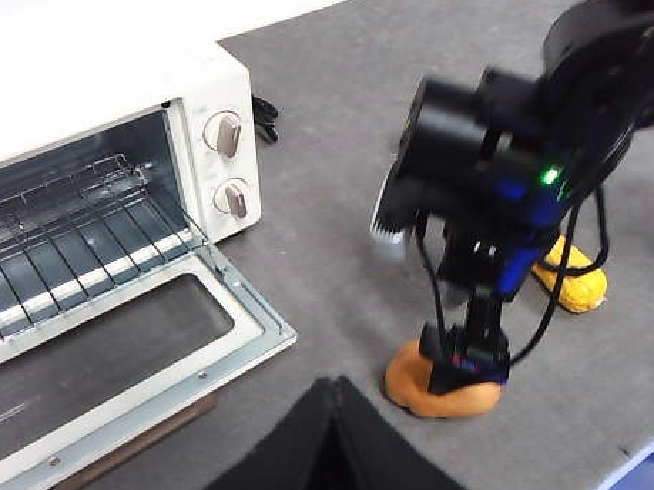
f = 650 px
Q1. Check whether the distance from the camera to the oven at (52, 224) is below 50 centimeters. Reply YES or NO. It may not be in the frame, in which case answer can't see it.
A1. NO

